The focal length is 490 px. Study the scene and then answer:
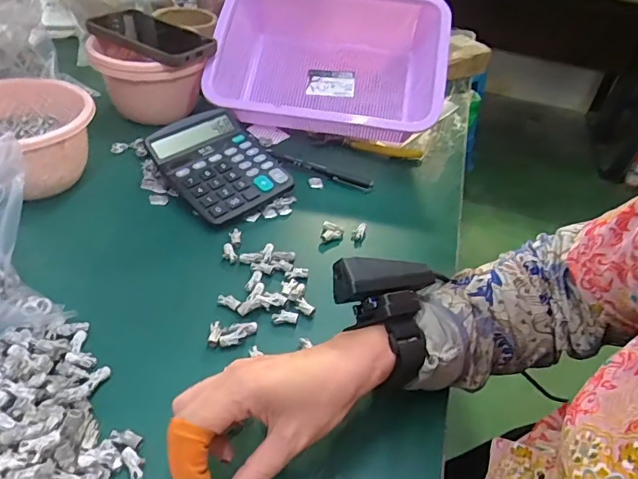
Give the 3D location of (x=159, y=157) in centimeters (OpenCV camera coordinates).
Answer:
(-18.3, -9.5, 56.4)

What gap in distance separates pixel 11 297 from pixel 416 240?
15.57 inches

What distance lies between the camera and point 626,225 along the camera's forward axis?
1.059ft

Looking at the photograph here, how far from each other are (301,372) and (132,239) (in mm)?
291

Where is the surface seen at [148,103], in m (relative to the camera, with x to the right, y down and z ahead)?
(-0.227, -0.181, 0.653)

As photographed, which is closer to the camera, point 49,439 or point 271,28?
point 49,439

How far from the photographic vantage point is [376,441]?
13.88 inches

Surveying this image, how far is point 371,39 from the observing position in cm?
74.7

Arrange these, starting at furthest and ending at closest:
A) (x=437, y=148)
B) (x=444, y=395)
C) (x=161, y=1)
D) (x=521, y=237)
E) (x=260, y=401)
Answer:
(x=521, y=237)
(x=161, y=1)
(x=437, y=148)
(x=444, y=395)
(x=260, y=401)

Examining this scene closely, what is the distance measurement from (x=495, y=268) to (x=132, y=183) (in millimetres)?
419

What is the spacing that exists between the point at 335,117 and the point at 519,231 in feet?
5.13

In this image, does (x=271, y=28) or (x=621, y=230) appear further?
(x=271, y=28)

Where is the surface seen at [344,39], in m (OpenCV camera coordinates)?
(0.040, -0.307, 0.755)

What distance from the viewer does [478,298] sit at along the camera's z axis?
14.65 inches

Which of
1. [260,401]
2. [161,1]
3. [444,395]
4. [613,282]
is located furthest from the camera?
[161,1]

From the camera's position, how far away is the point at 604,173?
228.9cm

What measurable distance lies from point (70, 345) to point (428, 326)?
0.28 metres

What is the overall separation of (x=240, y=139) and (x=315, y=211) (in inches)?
5.32

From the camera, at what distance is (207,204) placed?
0.53m

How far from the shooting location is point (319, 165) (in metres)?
0.63

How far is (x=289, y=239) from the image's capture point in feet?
1.72

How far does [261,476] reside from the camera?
279 millimetres
